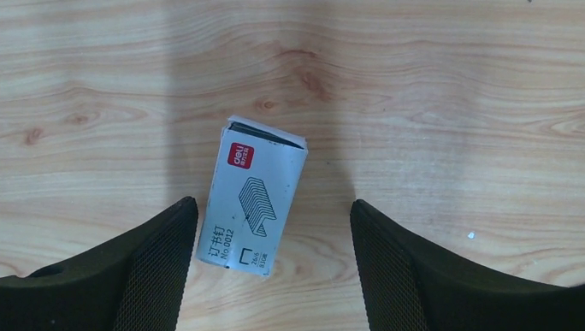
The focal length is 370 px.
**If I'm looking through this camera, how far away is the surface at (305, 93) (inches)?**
5.5 inches

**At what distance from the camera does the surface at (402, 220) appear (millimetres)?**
157 millimetres

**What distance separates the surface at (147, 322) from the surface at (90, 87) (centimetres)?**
9.4 centimetres

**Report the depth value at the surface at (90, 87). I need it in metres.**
0.139 metres

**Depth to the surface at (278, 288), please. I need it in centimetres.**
16.7 centimetres

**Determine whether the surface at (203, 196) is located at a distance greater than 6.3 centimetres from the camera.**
Yep

